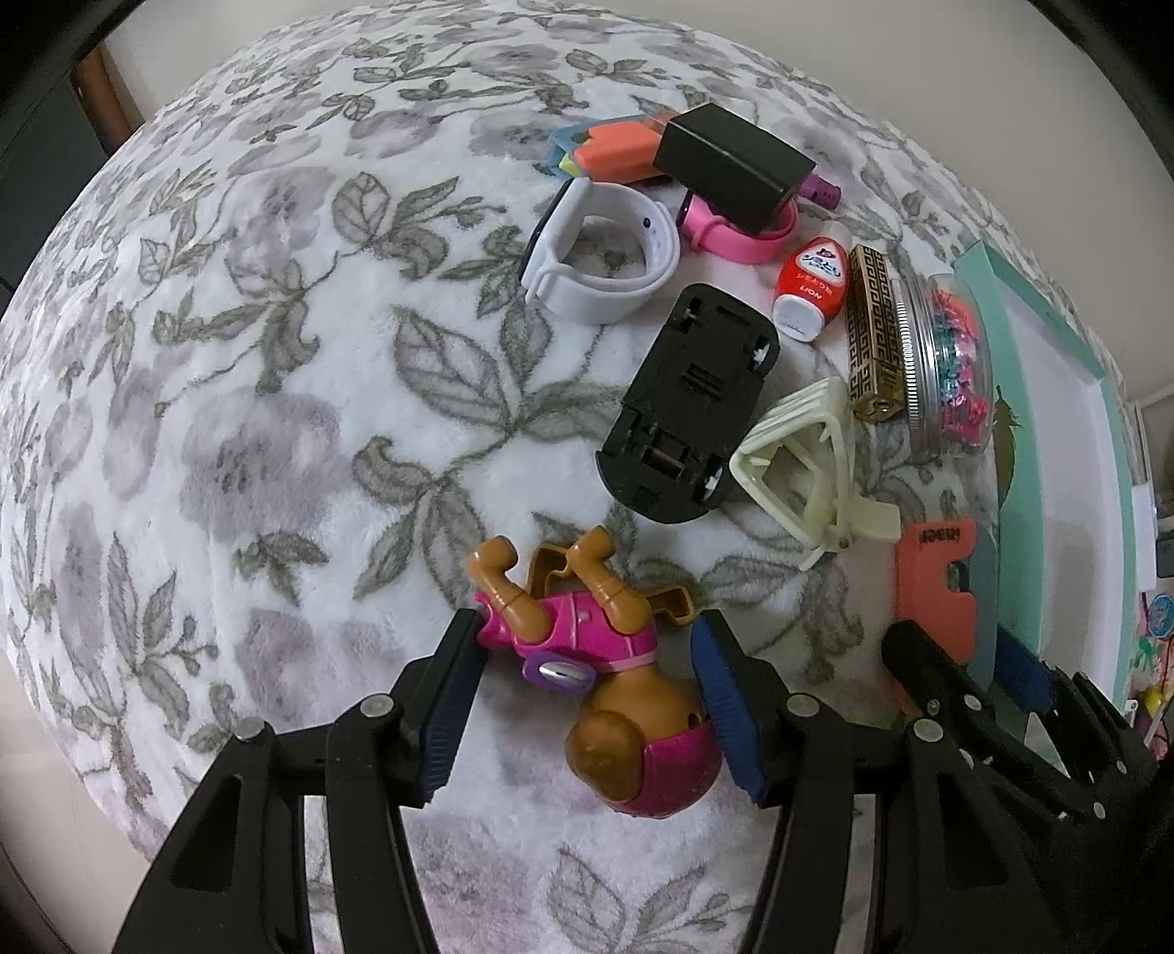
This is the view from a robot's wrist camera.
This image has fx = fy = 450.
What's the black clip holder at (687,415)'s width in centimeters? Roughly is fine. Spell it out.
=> three centimetres
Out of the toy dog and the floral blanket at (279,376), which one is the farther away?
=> the floral blanket
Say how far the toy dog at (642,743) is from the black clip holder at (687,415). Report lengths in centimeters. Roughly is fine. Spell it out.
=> eight centimetres
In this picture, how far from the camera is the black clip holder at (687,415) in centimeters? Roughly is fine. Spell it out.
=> twelve centimetres
